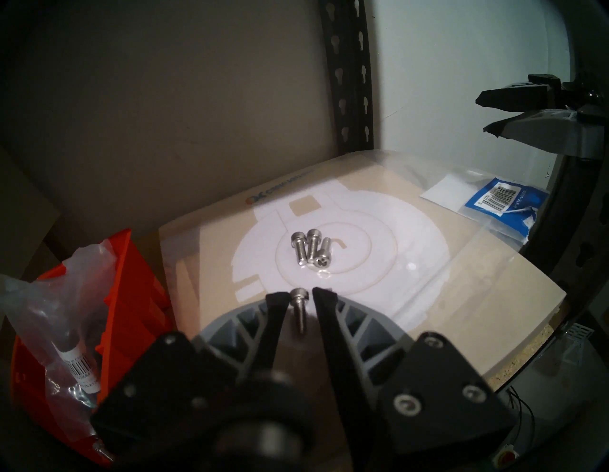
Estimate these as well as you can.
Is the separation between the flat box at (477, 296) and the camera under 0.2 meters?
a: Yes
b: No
a
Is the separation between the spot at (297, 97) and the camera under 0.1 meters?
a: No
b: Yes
a
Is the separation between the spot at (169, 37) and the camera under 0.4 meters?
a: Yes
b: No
a
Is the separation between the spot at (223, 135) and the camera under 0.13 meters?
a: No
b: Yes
a
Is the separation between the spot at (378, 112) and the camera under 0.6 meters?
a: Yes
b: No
a
